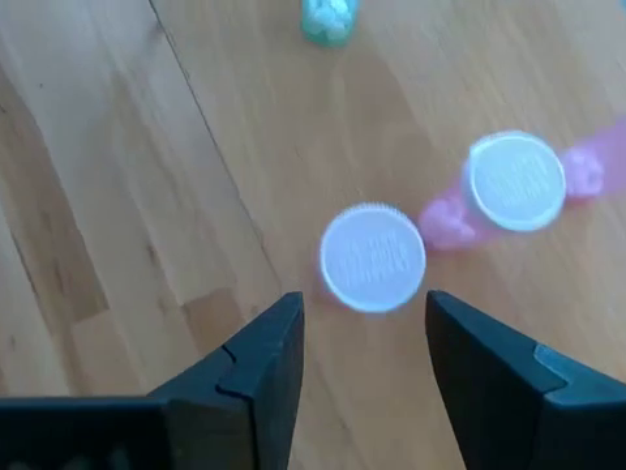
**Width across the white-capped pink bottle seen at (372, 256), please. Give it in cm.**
roughly 2.8 centimetres

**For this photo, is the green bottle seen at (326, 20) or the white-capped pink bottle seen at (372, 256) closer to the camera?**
the white-capped pink bottle

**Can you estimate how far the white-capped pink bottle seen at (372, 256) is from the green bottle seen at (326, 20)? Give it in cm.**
roughly 11.2 centimetres

